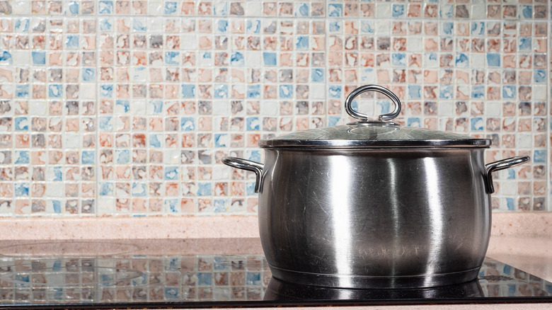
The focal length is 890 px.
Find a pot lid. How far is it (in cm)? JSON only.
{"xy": [374, 131], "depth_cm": 97.7}
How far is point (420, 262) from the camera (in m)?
0.94
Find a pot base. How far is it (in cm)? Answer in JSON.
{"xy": [374, 279], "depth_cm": 94.7}
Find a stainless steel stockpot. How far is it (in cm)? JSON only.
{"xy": [375, 204], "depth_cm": 93.5}
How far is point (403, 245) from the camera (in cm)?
93.4
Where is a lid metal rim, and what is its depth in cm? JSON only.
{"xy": [375, 143], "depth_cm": 92.9}
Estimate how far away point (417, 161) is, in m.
0.95
